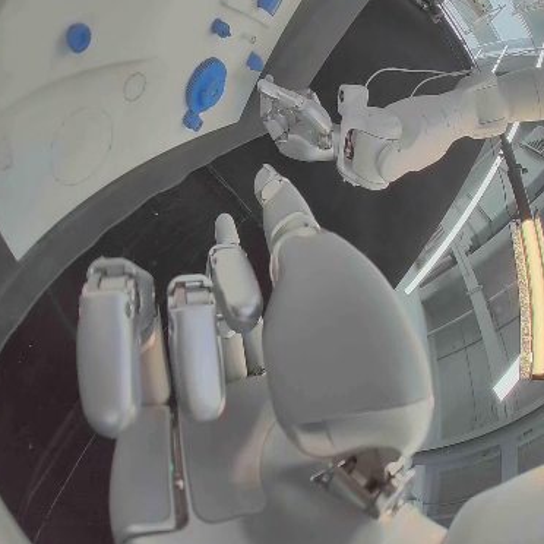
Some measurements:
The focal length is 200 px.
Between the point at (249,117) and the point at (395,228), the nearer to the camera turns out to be the point at (249,117).
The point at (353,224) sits 1.037 m from the camera.
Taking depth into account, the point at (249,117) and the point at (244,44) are 0.205 m apart.
